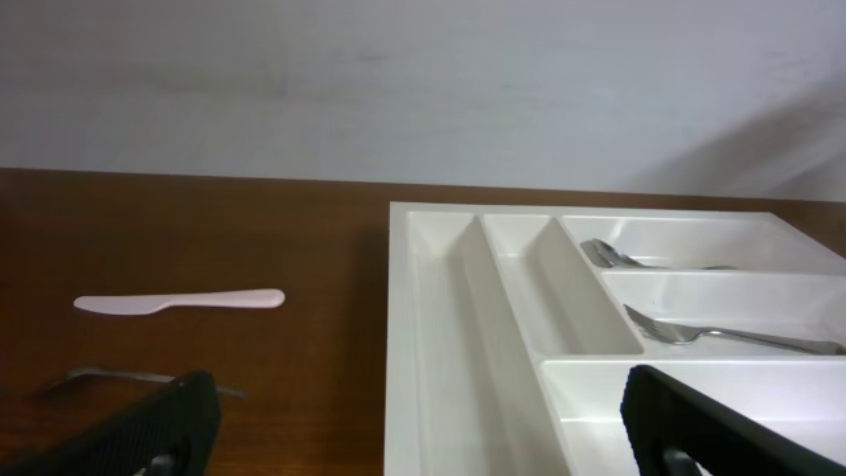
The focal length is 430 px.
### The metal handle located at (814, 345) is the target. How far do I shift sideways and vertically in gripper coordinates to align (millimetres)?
right: 343 millimetres, down: 176 millimetres

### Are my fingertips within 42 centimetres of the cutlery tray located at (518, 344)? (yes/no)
yes

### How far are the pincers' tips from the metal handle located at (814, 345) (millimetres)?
446 millimetres

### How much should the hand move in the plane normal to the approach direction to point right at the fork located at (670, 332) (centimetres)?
right: 21.8 centimetres, down: 16.8 centimetres

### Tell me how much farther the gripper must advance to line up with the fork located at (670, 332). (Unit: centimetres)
23.2 centimetres

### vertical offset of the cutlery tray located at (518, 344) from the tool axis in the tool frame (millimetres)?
down: 124 millimetres

